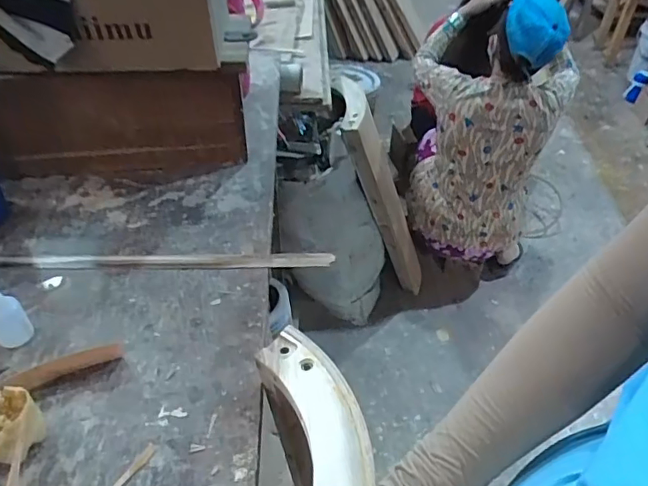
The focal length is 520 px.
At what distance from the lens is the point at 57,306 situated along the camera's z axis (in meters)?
0.621

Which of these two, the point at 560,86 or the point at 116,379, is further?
the point at 560,86

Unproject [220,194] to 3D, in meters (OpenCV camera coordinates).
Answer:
(-0.150, -0.070, 0.780)

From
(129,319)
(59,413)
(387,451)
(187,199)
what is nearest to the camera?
(59,413)

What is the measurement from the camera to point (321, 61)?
1.402m

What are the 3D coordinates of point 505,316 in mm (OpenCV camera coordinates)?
(619, 251, 1731)

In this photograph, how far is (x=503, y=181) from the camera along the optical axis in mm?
1541

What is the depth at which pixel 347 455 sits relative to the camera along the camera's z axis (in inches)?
16.65

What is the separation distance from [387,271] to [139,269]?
3.617 ft

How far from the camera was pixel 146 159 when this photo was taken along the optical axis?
2.677 feet

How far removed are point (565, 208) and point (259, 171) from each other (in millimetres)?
1747

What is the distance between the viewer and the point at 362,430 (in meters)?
0.434

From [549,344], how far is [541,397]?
0.036 m

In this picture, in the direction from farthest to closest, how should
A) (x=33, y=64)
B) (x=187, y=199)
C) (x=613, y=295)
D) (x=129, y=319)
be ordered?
(x=187, y=199), (x=33, y=64), (x=129, y=319), (x=613, y=295)

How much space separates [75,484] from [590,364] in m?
0.432

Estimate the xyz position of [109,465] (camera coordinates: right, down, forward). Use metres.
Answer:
(-0.190, 0.200, 0.474)

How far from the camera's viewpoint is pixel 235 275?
0.651 metres

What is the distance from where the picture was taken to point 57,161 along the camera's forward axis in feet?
2.610

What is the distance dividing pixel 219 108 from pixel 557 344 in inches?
23.52

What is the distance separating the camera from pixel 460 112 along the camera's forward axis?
149.6 centimetres

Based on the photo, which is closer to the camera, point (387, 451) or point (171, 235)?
point (171, 235)

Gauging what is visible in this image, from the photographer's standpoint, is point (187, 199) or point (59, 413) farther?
point (187, 199)

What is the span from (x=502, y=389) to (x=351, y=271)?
1274mm
